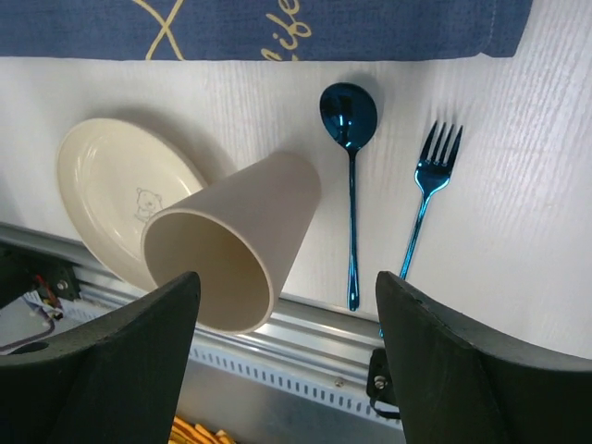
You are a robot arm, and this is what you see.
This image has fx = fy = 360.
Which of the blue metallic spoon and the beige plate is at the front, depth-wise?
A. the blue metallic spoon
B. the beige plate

A

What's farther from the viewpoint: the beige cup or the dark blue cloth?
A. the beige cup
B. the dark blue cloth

B

